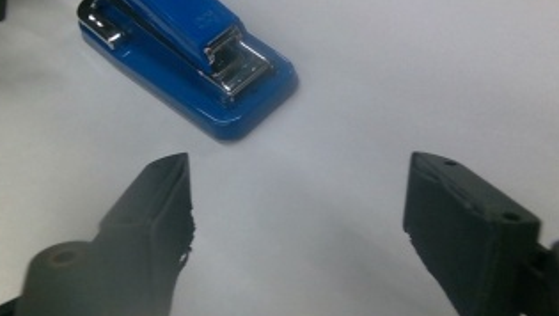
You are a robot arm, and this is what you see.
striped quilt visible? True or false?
False.
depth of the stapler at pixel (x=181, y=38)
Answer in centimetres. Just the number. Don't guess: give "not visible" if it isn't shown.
15.6
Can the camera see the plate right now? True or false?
False.
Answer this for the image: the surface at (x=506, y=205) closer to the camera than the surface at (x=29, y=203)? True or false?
True.
